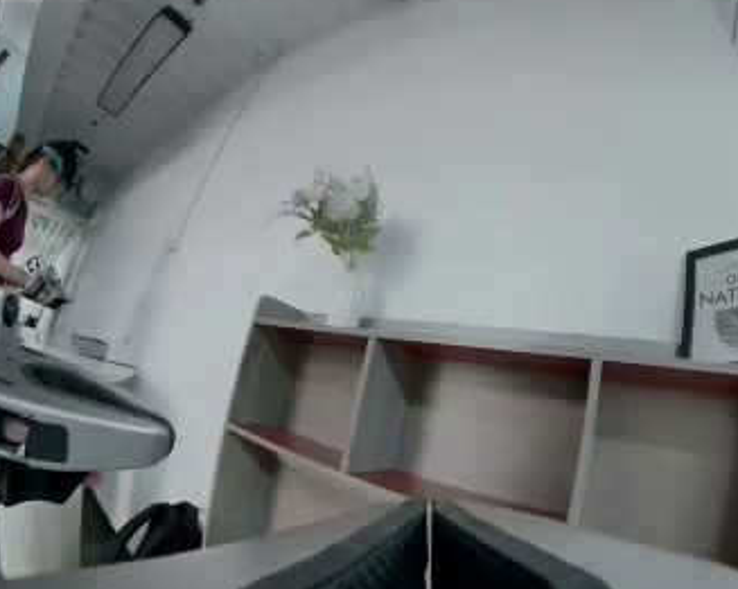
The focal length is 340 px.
Between the spot at pixel (721,348) and the spot at pixel (484,475), the nearer to the camera turns out to be the spot at pixel (721,348).
The nearer to the camera, of the spot at pixel (152,328) and the spot at pixel (369,188), is the spot at pixel (369,188).
distance from the spot at pixel (721,348) to the spot at pixel (414,368) is roughly 48.3 cm
In camera coordinates, the spot at pixel (285,174) has a depth of 116.9 cm.
The distance from the camera to the spot at pixel (265,229) is 109.8 cm.
The distance of the spot at pixel (265,229) from the spot at pixel (369,188) is about 55.4 cm.
Seen from the camera, the spot at pixel (414,368) lies at a depth of 59.9 cm.
